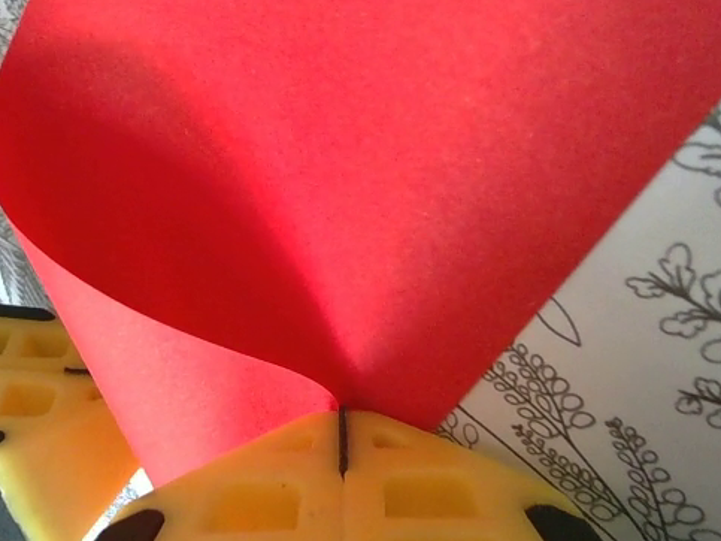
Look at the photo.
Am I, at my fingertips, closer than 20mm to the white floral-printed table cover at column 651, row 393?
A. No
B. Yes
A

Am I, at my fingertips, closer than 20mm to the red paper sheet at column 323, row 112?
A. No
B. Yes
A

